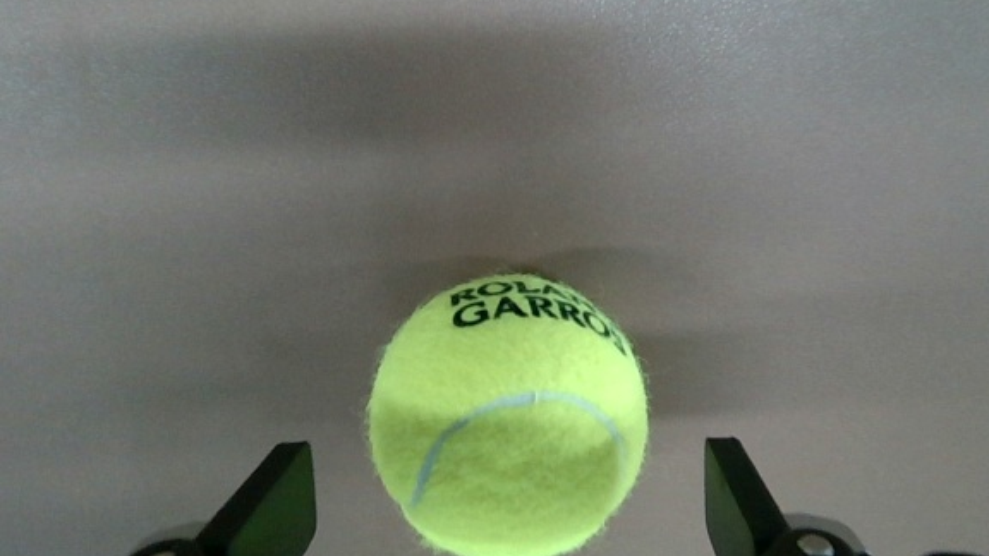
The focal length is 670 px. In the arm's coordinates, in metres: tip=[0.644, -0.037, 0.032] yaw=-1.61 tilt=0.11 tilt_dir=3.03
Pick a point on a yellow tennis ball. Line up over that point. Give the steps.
Yellow tennis ball: pixel (510, 419)
Where the gripper would land: (509, 452)
Error right in the picture ≈ 0.001 m
Error up in the picture ≈ 0.021 m
Picture right, in the arm's axes = (cos(yaw), sin(yaw)) = (cos(-1.61), sin(-1.61)) = (-0.039, -0.999)
Picture up, in the arm's axes = (-sin(yaw), cos(yaw)) = (0.999, -0.039)
Move = error right × picture right + error up × picture up = 0.001 × (-0.039, -0.999) + 0.021 × (0.999, -0.039) = (0.021, -0.002) m
Target = tip + move = (0.644, -0.037) + (0.021, -0.002) = (0.665, -0.039) m
Length of the move = √(0.021² + (-0.002)²) = 0.021 m
Lined up already (within 0.02 m)? 0.021 ≥ 0.02, so no
